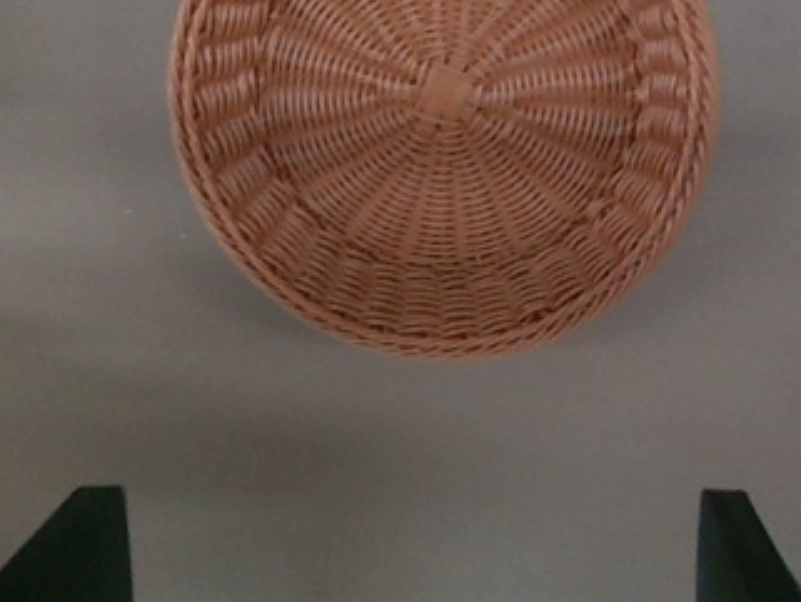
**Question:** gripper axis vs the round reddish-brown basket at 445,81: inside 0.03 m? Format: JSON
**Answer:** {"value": false}

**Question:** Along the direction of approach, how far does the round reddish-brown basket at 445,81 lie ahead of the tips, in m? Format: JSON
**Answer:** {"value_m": 0.408}

